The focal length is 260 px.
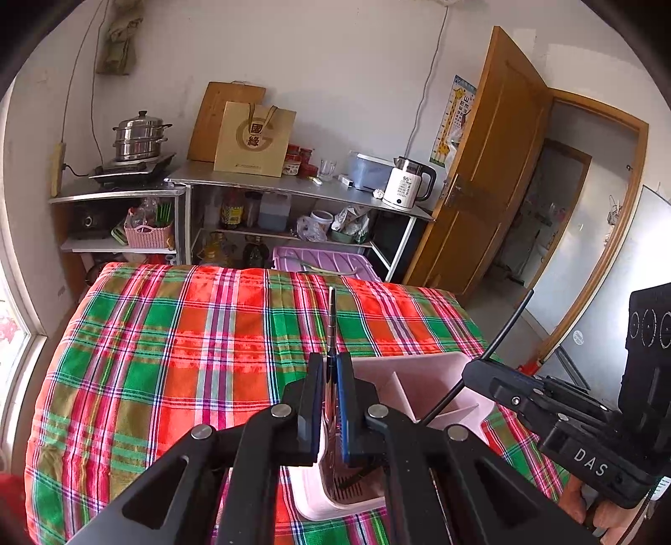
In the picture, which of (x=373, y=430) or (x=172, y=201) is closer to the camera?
(x=373, y=430)

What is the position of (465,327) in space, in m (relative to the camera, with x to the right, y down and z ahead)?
(0.288, 0.074, 0.502)

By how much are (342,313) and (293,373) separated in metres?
0.15

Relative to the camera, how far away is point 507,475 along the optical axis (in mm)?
43

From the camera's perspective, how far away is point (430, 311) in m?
0.51

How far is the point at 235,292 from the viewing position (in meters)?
0.40

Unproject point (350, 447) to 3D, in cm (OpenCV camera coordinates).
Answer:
(0.5, 4.5, 6.7)

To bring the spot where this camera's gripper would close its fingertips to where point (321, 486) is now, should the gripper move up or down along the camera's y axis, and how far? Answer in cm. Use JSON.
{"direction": "down", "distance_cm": 8.4}

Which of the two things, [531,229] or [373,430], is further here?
[531,229]

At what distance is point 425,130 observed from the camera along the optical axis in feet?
4.29

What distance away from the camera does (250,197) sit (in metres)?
1.22

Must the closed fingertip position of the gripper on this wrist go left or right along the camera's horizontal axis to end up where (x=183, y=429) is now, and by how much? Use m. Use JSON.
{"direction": "left", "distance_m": 0.154}

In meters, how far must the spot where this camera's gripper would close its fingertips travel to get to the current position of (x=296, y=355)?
0.22

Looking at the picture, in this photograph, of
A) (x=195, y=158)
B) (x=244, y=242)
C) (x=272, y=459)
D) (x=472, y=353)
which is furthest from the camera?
(x=244, y=242)

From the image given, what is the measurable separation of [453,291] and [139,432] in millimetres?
1862

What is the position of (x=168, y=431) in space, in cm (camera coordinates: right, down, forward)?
(-16.9, 14.2, 19.8)

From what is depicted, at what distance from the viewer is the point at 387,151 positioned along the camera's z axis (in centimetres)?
135.5

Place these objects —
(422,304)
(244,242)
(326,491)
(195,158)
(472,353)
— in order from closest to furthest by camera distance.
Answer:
(326,491) → (472,353) → (422,304) → (195,158) → (244,242)

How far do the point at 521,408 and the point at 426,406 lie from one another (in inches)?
5.15

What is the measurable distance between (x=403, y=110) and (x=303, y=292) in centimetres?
139.8

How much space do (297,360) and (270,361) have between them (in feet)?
0.12

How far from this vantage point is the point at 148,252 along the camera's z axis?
0.89m

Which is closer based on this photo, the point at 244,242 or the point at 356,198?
the point at 356,198

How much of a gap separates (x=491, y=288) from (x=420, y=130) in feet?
6.99

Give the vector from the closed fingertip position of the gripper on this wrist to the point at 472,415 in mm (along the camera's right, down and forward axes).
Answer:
(124, 73, 54)

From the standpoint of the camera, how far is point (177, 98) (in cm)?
85.2

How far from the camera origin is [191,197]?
84.0 cm
